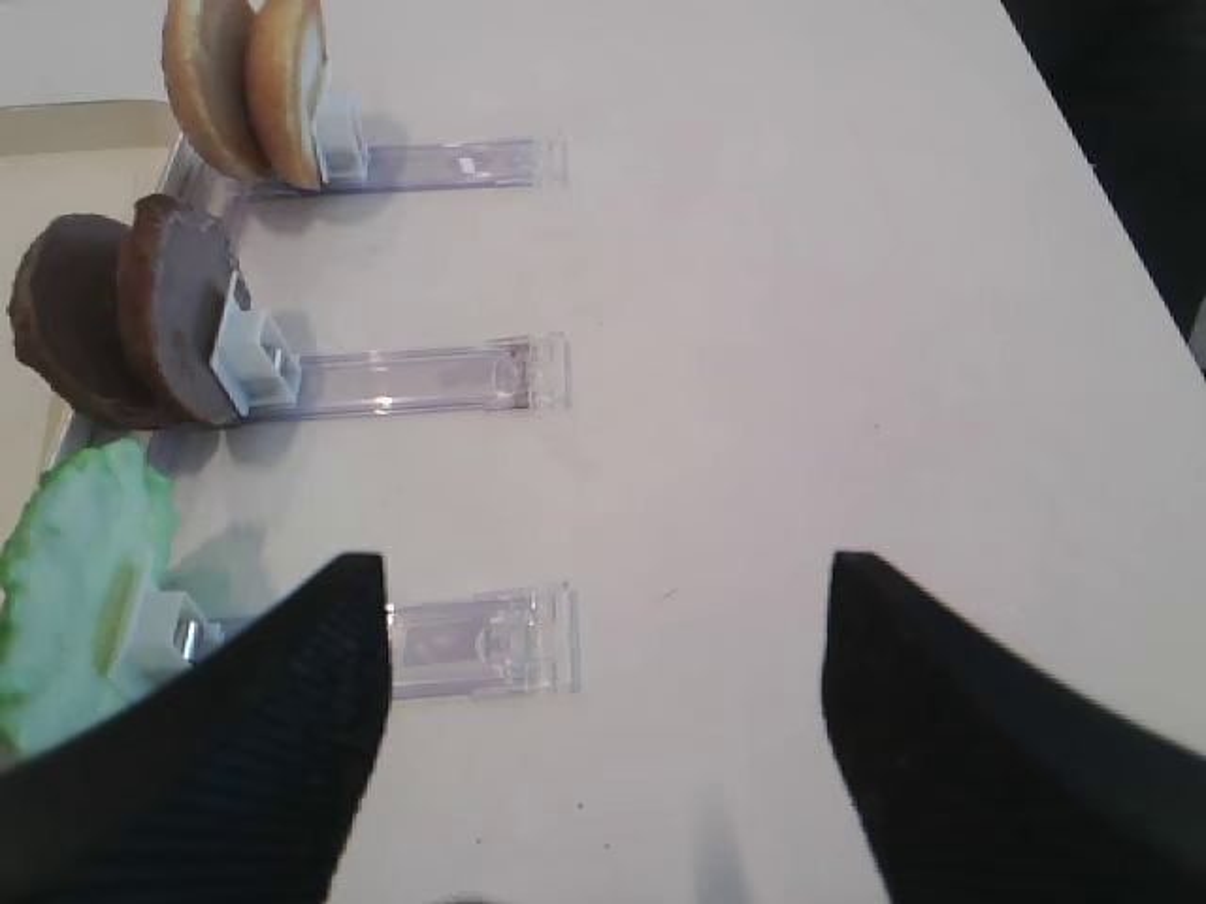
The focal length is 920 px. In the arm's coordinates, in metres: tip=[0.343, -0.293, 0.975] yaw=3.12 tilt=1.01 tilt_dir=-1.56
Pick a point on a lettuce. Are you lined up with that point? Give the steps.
Lettuce: at (74, 586)
Where the gripper would land, going straight down: (636, 891)
Error right in the image ≈ -0.164 m
Error up in the image ≈ 0.071 m
Image right, in the arm's axes = (cos(yaw), sin(yaw)) = (cos(3.12), sin(3.12)) = (-1.000, 0.022)
Image up, in the arm's axes = (-sin(yaw), cos(yaw)) = (-0.022, -1.000)
Move = error right · image right + error up · image up = -0.164 · (-1.000, 0.022) + 0.071 · (-0.022, -1.000) = (0.162, -0.075) m
Goal = tip + move = (0.343, -0.293) + (0.162, -0.075) = (0.505, -0.368) m
Distance to move = √(0.162² + (-0.075)²) = 0.179 m
Lined up (within 0.02 m)? 0.179 ≥ 0.02, so no
